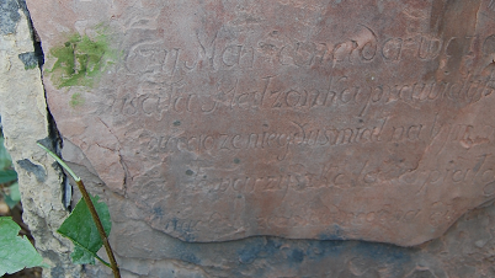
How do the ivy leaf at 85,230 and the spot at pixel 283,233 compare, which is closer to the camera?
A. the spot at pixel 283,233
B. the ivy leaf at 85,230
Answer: B
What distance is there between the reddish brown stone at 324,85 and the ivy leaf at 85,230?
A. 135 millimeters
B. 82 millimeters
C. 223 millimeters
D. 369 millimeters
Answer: C
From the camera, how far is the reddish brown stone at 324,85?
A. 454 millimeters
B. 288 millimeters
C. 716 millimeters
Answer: C
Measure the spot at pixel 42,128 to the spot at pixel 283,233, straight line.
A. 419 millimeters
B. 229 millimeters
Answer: B
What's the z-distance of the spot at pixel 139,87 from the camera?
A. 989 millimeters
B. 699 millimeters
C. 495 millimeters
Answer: B
